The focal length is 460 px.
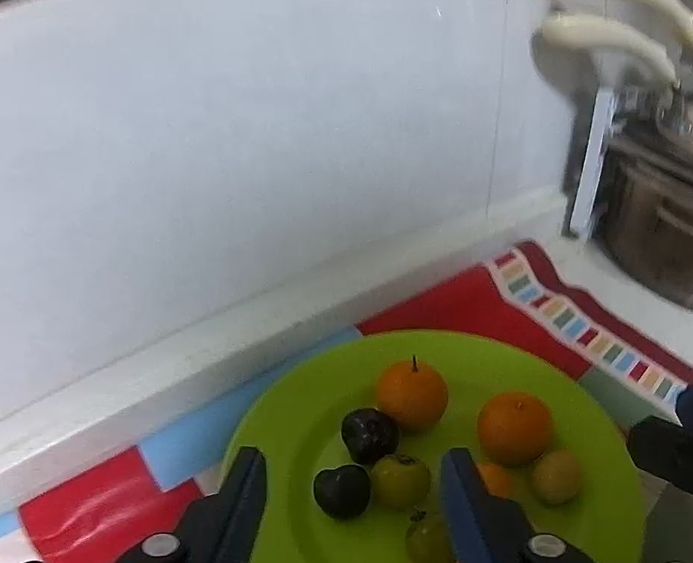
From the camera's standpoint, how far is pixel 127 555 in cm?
6.6

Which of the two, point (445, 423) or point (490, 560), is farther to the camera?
point (445, 423)

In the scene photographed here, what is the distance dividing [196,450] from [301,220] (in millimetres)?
141

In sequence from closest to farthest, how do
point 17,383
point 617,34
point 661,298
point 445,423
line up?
point 17,383 < point 445,423 < point 617,34 < point 661,298

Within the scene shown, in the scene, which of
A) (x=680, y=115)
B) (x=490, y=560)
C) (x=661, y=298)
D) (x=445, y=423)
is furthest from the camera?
(x=661, y=298)

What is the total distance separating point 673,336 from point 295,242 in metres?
0.317

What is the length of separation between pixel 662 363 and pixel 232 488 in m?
0.336

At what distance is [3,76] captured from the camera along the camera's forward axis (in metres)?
0.130

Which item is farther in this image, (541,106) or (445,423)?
(541,106)

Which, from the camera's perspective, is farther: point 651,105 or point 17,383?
point 651,105

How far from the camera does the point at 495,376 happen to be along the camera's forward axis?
26.7 centimetres

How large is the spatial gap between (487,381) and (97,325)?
222 mm

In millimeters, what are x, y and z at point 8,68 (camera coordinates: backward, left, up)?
(-129, 130, 88)

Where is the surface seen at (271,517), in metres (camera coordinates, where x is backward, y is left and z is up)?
(-0.194, 0.036, -0.110)

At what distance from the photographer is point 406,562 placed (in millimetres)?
181

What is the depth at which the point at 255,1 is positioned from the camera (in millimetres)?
183

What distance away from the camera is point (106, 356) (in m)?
0.214

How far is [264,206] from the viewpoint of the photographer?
0.241 meters

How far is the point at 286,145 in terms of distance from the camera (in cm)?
23.2

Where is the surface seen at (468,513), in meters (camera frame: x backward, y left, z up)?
(-0.087, -0.026, -0.049)

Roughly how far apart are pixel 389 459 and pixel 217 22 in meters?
0.218

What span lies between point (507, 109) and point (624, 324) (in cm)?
19.8

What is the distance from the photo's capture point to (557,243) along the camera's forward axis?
0.439m
